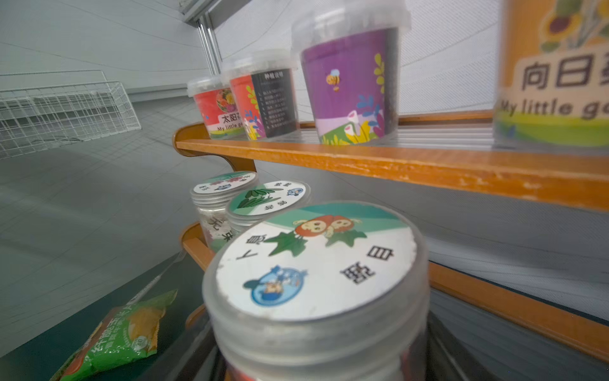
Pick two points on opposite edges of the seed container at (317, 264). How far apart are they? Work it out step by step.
Physical size ≈ 7.9 cm
Edge pixels: (202, 290), (429, 290)
Size in pixels = 429 - 202 = 227 px
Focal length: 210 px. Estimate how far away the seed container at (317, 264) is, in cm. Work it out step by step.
Depth = focal length * physical size / size in pixels = 210 * 7.9 / 227 = 7.3 cm
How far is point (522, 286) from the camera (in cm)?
34.9
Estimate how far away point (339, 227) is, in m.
0.098
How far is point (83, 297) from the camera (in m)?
0.493
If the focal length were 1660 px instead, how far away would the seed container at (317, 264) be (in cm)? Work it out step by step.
Depth = focal length * physical size / size in pixels = 1660 * 7.9 / 227 = 57.8 cm
